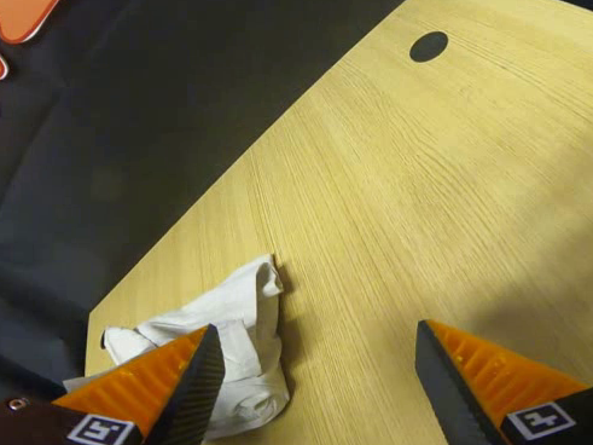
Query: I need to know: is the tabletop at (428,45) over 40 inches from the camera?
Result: no
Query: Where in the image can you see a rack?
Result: This image doesn't seem to have a rack in it.
